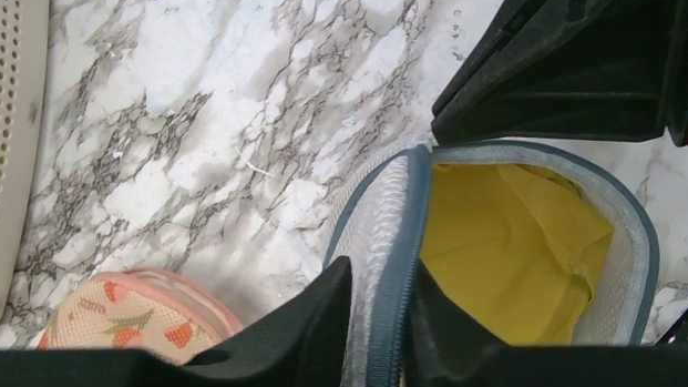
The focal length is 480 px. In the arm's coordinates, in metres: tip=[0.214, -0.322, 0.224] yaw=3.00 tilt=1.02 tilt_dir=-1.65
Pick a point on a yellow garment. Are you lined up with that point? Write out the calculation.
Yellow garment: at (499, 271)
Spot straight below the gripper: (412, 271)
Offset right in the picture ≈ 0.062 m
Offset up in the picture ≈ 0.000 m
Picture right, in the arm's axes = (cos(yaw), sin(yaw)) = (cos(3.00), sin(3.00)) = (-0.990, 0.141)
Picture up, in the arm's axes = (-sin(yaw), cos(yaw)) = (-0.141, -0.990)
Move = offset right × picture right + offset up × picture up = 0.062 × (-0.990, 0.141) + 0.000 × (-0.141, -0.990) = (-0.061, 0.009) m
Target = tip + move = (0.214, -0.322) + (-0.061, 0.009) = (0.153, -0.313) m
Distance to move = √((-0.061)² + 0.009²) = 0.062 m
Lined up (within 0.02 m)? 0.062 ≥ 0.02, so no
